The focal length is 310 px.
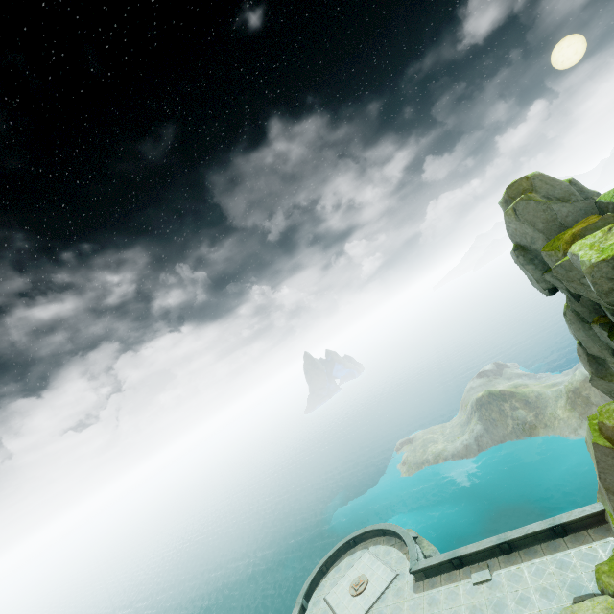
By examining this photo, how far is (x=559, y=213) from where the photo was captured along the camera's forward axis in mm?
14648

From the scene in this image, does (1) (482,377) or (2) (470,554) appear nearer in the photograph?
(2) (470,554)

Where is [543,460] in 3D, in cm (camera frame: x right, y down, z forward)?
(3476, 2249, 4512)

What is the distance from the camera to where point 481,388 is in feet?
220

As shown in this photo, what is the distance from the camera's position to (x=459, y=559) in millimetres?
22750

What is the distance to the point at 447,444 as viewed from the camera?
5984 cm

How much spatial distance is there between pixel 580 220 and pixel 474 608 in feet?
78.9

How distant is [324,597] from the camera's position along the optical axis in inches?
1109

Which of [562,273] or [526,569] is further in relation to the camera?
[526,569]

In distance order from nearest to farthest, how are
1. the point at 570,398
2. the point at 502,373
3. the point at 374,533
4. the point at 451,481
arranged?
the point at 374,533 < the point at 570,398 < the point at 451,481 < the point at 502,373

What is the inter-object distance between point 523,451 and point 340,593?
37718mm

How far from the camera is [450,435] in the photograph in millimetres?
62938

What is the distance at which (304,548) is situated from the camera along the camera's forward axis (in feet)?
224

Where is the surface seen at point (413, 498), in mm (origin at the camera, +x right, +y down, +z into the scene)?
(19317, 34562, 55438)

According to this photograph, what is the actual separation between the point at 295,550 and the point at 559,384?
64682mm

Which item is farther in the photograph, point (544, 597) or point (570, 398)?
point (570, 398)

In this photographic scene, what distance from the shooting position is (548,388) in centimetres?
5550

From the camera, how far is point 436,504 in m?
51.2

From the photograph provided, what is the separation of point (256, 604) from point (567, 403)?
71486mm

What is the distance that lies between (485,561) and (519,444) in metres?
34.9

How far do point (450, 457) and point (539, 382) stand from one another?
23674 mm

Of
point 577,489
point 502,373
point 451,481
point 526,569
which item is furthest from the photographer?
point 502,373

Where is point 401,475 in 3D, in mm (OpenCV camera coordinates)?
(18911, 33695, 61438)
